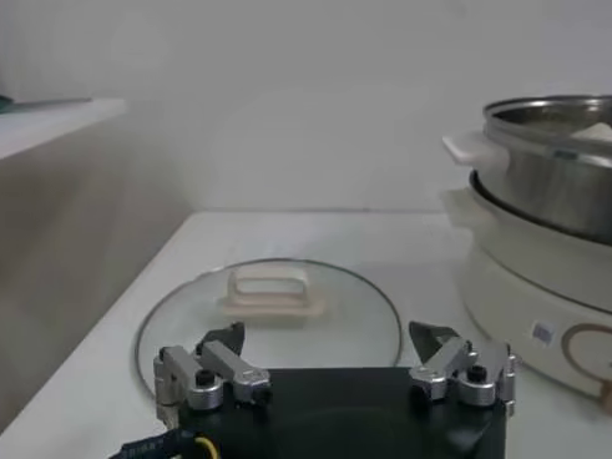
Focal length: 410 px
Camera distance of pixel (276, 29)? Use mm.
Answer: 631mm
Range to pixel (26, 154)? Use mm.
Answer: 748mm
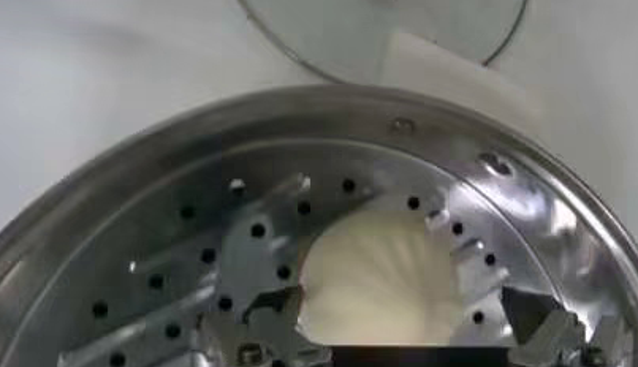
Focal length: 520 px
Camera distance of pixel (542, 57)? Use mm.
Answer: 448mm
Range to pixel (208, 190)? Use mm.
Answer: 259mm
